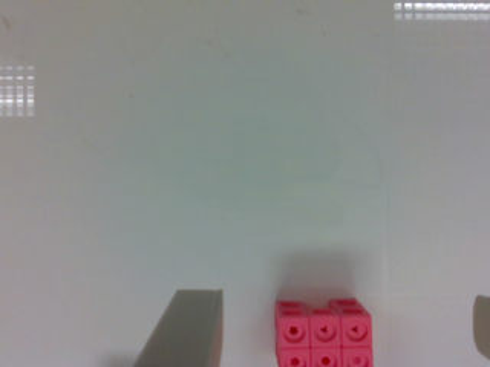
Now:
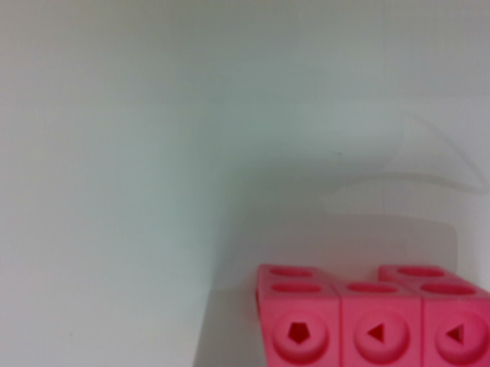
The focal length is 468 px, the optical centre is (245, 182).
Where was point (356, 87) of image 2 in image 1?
[317, 219]
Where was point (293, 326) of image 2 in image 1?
[291, 328]
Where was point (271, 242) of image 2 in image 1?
[281, 290]
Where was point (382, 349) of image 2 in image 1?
[326, 336]
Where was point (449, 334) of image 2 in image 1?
[352, 329]
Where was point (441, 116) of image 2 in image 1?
[356, 231]
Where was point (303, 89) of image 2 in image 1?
[294, 220]
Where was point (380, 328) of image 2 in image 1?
[325, 327]
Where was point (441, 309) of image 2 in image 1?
[348, 320]
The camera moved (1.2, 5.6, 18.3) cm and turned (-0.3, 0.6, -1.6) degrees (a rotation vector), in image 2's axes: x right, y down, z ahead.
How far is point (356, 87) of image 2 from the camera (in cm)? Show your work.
In image 1: (317, 219)
Lens distortion: small
With the camera's turn undone = (317, 219) rotated by (0.3, -0.6, 1.6) degrees = (311, 218)
Shift in y = 218 − 87 = 131 px
Pixels from centre = 218 − 182 = 36 px
Depth = (focal length × move down − pixels from centre × move ahead) / shift = (468 × 5.6 − 36 × 18.3) / 131 = (2620.8 − 658.8) / 131 = 1962 / 131 = 15.0 cm
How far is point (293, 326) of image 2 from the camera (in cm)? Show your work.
In image 1: (291, 328)
Lens distortion: small
With the camera's turn undone = (291, 328) rotated by (0.3, -0.6, 1.6) degrees = (282, 326)
Shift in x = 282 − 293 = -11 px
Pixels from centre = 282 − 245 = 37 px
Depth = (focal length × move right − pixels from centre × move ahead) / shift = (468 × 1.2 − 37 × 18.3) / (-11) = (561.6 − 677.1) / (-11) = -115.5 / (-11) = 10.5 cm
